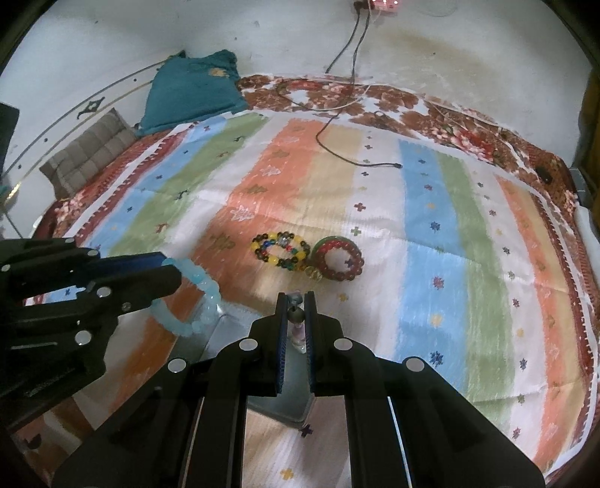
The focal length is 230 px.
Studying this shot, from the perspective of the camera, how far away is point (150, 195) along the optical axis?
42.2cm

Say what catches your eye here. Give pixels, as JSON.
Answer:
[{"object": "pale white-and-pink bead bracelet", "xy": [297, 330]}]

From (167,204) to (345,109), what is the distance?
0.619 m

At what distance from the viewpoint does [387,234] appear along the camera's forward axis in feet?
1.132

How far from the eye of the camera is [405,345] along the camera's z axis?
0.244 metres

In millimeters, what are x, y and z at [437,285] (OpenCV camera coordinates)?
(204, 58, 293)

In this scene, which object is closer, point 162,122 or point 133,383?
point 133,383

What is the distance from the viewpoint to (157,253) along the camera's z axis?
4.60 inches

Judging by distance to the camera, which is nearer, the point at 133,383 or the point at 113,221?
the point at 133,383

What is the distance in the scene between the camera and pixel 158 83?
68.1 cm

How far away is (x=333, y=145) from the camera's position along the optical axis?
20.45 inches

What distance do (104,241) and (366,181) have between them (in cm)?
54.7

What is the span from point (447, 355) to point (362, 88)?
914 mm

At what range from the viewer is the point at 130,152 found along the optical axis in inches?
21.88

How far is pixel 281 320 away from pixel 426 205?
408 mm

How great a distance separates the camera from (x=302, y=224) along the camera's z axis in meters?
0.367

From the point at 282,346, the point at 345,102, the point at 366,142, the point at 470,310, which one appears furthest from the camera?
the point at 345,102

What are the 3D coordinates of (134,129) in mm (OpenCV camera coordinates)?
(-608, -428, 605)
